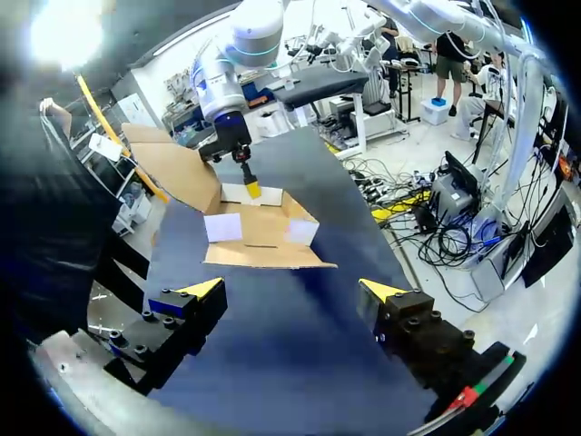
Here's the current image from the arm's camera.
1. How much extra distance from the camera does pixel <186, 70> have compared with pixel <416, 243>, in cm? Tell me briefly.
The difference in camera distance, pixel <186, 70> minus pixel <416, 243>, is 215.3 centimetres.
